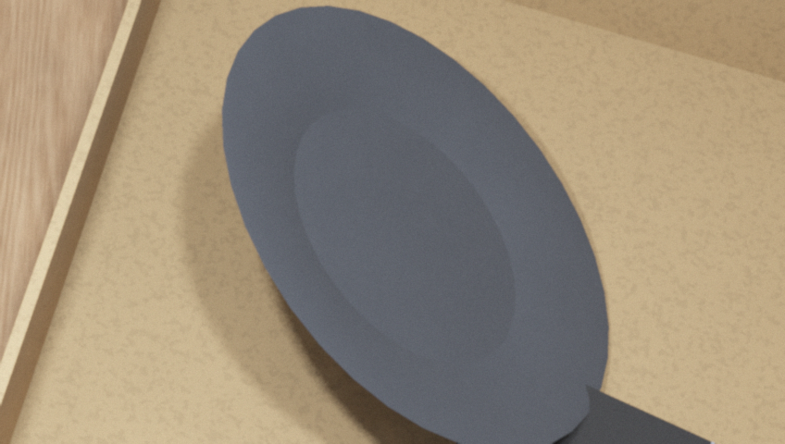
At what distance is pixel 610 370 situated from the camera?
147.5cm

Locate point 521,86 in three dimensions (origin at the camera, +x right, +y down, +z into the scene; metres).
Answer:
(0.065, -0.068, 1.584)

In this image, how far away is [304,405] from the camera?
142.2 centimetres

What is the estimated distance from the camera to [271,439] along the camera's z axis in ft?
4.610

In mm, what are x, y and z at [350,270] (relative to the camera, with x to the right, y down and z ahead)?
(-19, 22, 1396)

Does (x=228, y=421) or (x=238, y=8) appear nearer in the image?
(x=228, y=421)

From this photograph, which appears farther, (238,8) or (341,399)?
(238,8)

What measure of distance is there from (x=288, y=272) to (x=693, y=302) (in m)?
0.250

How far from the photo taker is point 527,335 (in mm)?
1456

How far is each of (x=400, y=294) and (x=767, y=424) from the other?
0.634ft

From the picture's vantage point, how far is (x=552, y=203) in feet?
4.962

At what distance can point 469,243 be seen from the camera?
146.7 cm

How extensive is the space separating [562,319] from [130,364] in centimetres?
20.6

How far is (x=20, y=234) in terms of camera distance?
1455 mm

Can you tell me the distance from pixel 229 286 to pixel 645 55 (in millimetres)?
285

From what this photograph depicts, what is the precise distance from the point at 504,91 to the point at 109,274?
245 millimetres

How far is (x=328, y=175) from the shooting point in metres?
1.421

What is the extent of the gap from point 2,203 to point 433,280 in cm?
20.5

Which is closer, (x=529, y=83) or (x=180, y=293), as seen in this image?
(x=180, y=293)

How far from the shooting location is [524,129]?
60.06 inches

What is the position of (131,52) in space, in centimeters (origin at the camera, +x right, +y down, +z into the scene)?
(-11.9, -7.8, 144.4)
